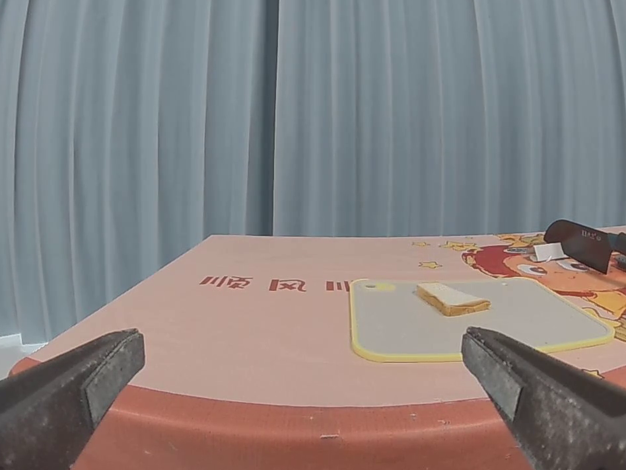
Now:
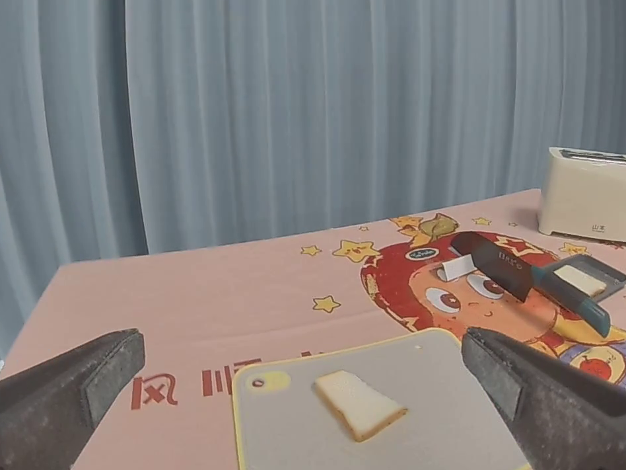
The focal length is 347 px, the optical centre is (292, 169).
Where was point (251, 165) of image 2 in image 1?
[373, 203]
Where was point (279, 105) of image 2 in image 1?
[401, 150]
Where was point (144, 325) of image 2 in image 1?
[282, 262]
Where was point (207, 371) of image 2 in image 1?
[330, 281]
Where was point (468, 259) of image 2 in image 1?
[558, 246]
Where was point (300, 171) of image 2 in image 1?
[416, 212]
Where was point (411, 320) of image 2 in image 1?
[501, 275]
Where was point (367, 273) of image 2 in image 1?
[467, 255]
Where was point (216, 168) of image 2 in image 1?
[341, 202]
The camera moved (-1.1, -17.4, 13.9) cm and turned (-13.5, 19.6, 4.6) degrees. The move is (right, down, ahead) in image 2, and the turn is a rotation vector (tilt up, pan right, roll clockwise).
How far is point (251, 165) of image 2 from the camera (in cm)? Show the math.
Match in image 1: (373, 203)
Lens distortion: small
Without the rotation = (373, 203) rotated by (13.5, -19.6, -4.6) degrees = (252, 118)
Disparity in y = 118 - 165 = -47 px
Pixels from centre = 118 - 169 = -51 px
Depth = (focal length * move down - pixels from centre * move ahead) / disparity = (347 * (-17.4) - (-51) * 13.9) / (-47) = (-6037.8 - (-708.9)) / (-47) = -5328.9 / (-47) = 113.4 cm
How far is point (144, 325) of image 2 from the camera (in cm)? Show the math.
Match in image 1: (282, 262)
Lens distortion: too large to triangulate
Depth by eye ~ 40.9 cm
